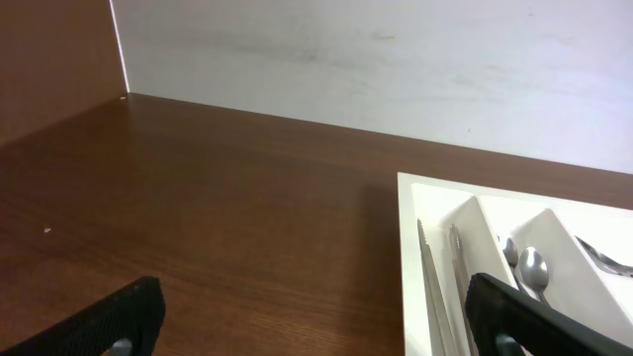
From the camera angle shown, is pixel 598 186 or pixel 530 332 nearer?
pixel 530 332

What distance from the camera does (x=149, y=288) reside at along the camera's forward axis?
88mm

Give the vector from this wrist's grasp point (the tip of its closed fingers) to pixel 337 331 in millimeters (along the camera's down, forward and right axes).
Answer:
(94, 173, 18)

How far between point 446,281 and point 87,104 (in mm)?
673

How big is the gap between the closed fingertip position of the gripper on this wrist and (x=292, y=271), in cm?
23.2

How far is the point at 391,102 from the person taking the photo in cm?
58.9

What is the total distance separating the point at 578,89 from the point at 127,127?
756 mm

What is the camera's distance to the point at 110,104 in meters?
0.63

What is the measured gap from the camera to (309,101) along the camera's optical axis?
0.62 metres

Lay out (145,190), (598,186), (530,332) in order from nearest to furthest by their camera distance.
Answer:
(530,332), (145,190), (598,186)

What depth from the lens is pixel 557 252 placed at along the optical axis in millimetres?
327

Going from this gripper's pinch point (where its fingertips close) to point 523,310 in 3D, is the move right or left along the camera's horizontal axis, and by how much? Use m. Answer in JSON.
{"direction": "right", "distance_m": 0.047}

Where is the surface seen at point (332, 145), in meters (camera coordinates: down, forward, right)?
(-0.057, 0.557, 0.027)

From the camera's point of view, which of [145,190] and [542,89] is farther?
[542,89]

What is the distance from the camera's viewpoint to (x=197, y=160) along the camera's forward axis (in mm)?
479

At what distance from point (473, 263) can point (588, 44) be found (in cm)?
41.5

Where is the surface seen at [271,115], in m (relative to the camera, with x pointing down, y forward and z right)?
(-0.129, 0.651, -0.093)

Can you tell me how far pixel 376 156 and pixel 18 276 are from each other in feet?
1.52

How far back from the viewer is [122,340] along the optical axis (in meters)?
0.08

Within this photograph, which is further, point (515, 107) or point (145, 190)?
point (515, 107)

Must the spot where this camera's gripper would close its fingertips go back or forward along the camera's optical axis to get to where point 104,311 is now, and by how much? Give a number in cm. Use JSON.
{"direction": "back", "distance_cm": 2.4}

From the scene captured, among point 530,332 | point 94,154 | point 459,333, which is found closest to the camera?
point 530,332

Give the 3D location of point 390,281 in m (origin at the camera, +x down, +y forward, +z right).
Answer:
(0.101, 0.317, 0.072)

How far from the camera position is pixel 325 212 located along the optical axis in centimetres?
40.2

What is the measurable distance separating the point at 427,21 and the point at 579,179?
1.192 feet

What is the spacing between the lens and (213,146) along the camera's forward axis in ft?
1.70

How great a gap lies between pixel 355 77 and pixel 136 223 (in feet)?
1.38
